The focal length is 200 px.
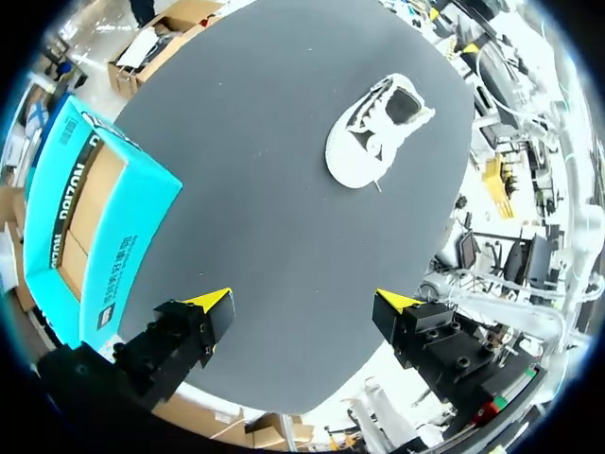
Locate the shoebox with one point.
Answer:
(104,218)

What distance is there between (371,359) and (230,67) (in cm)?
185.1

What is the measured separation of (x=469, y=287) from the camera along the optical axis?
985 mm

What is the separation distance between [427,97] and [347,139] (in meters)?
0.32

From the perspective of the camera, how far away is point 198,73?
24.2cm

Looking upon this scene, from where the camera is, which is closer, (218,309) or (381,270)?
(218,309)

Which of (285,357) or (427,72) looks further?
(427,72)

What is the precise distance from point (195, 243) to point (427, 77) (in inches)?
25.89

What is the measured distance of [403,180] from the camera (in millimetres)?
335

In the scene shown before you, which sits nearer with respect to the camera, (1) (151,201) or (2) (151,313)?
(1) (151,201)

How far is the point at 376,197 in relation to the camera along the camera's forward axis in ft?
1.06

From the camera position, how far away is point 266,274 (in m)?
0.29

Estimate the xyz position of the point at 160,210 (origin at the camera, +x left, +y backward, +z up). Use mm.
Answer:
(200, -225, 16)

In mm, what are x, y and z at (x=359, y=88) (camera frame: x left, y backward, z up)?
(-105, -308, 253)

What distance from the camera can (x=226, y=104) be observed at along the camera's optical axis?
259mm

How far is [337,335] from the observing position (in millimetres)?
322

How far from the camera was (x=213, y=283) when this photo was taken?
27.0 centimetres

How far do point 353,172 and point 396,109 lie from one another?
0.394 ft
